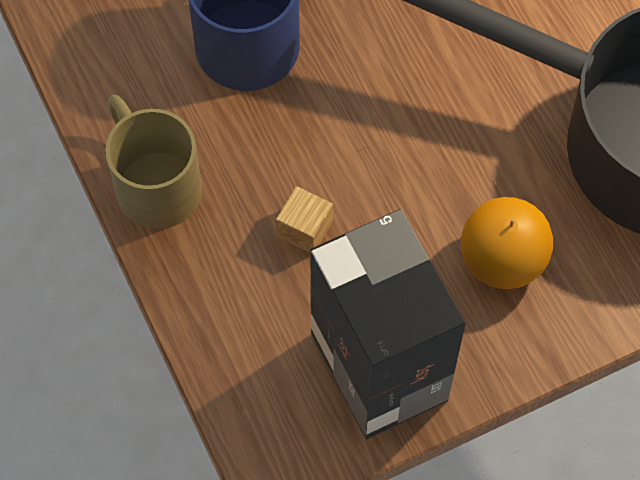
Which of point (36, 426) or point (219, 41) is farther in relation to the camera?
point (36, 426)

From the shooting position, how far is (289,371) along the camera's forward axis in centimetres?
129.2

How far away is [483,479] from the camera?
2139 mm

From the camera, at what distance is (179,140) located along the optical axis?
4.368 feet

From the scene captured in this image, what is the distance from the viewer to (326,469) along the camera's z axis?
1260 millimetres

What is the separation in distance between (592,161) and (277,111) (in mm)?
269

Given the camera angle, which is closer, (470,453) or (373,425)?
(373,425)

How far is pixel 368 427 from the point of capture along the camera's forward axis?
1241 mm

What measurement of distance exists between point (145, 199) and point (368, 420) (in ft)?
0.816

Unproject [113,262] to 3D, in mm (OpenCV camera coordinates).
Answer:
(-284, 31, 2263)

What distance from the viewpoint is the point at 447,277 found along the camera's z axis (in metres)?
1.324

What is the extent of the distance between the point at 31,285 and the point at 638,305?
1137mm

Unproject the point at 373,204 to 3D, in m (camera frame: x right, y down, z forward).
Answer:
(0.044, -0.029, 1.350)

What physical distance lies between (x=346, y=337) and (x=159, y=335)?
0.671 ft

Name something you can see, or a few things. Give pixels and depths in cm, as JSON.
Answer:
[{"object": "box", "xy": [384, 323], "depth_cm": 112.7}]

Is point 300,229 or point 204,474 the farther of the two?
point 204,474

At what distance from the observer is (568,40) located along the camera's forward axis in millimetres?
1413

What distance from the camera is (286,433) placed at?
127.1 cm
